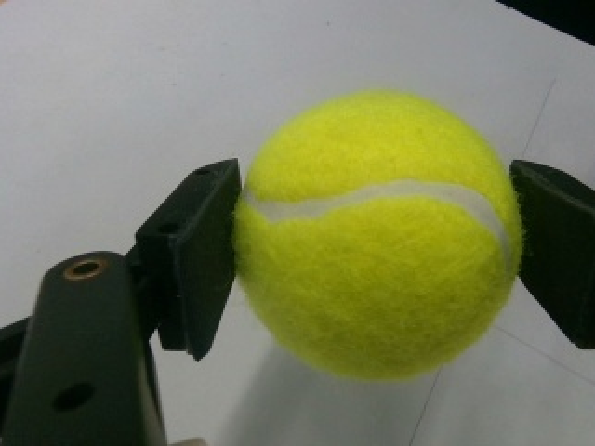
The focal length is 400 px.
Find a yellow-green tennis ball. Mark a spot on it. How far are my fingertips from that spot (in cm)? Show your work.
Where the fingertips would meet: pixel (365, 205), depth ≈ 10.8 cm
Yellow-green tennis ball: pixel (378, 244), depth ≈ 7.9 cm
Ahead = object depth - fingertip depth = 7.9 - 10.8 = -2.9 cm
Right of the fingertips ≈ 0.1 cm
Down from the fingertips ≈ 0.9 cm
Total distance = √(ahead² + right² + down²) = √((-2.9)² + 0.1² + 0.9²) = 3.0 cm
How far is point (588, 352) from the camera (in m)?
0.19
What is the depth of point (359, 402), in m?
0.16
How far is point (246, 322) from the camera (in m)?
0.17
